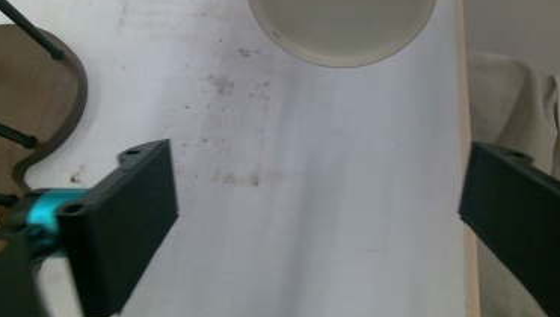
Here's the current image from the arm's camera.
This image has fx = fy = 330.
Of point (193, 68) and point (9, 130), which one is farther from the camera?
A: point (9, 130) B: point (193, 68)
B
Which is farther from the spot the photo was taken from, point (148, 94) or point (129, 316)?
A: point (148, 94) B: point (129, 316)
A
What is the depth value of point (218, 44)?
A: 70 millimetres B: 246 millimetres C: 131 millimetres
B
